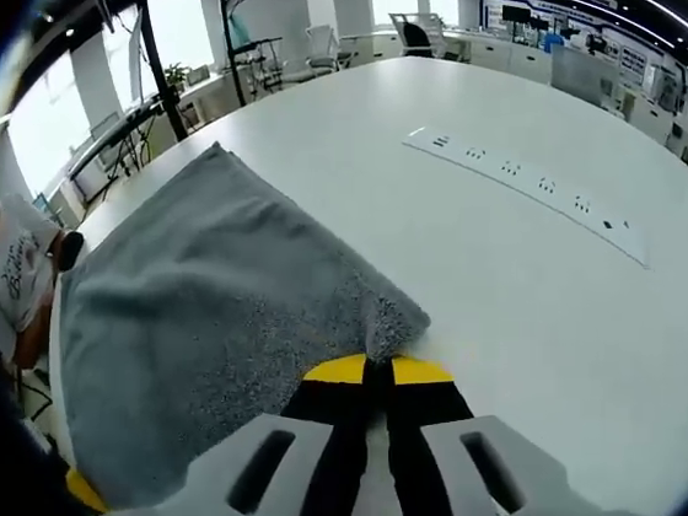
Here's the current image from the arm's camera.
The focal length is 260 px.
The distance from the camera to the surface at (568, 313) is 11.5 centimetres.
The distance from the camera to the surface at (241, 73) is 155.6 centimetres.
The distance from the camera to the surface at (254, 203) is 21.6 centimetres.
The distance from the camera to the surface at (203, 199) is 24.8 centimetres.
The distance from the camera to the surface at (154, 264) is 19.8 centimetres.
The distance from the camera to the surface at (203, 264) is 17.7 centimetres.
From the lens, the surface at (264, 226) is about 19.8 centimetres away.
